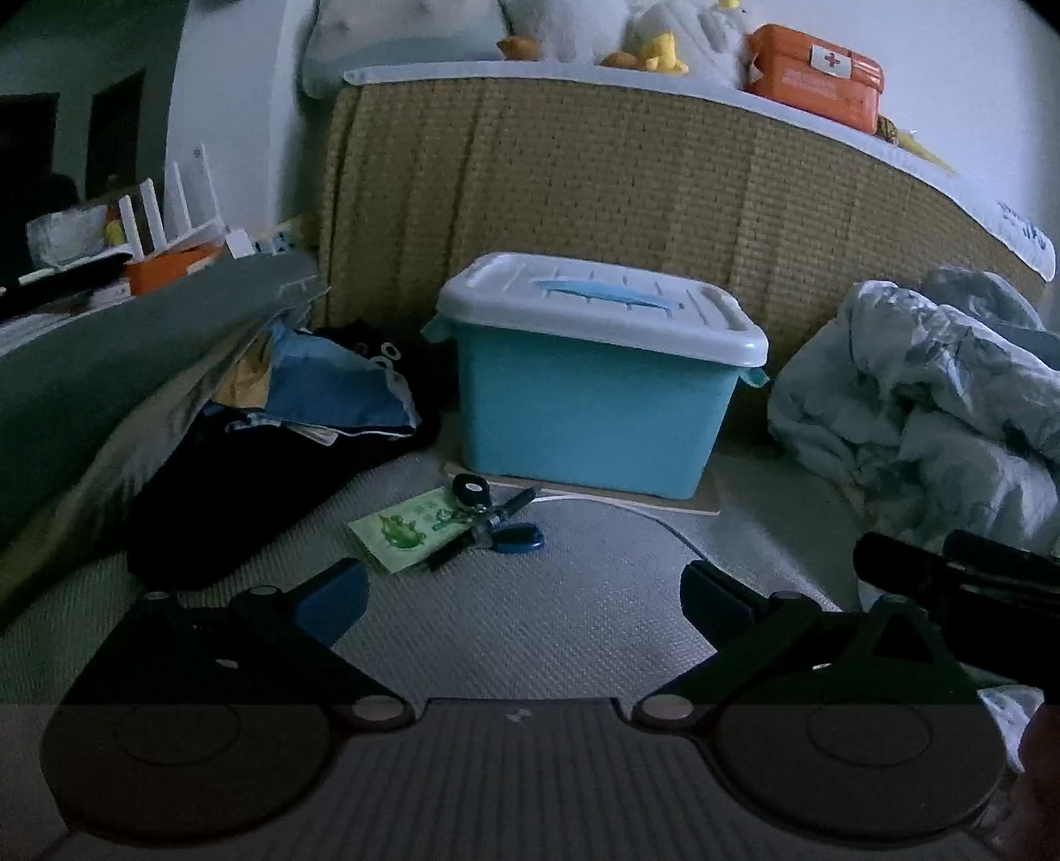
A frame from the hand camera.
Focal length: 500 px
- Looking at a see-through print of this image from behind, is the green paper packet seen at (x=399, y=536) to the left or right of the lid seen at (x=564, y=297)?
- Right
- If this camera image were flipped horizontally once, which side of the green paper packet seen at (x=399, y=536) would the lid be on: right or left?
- Left
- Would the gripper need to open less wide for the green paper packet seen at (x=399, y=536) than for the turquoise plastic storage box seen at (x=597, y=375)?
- Yes
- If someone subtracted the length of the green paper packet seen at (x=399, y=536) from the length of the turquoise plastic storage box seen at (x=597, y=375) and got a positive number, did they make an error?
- No
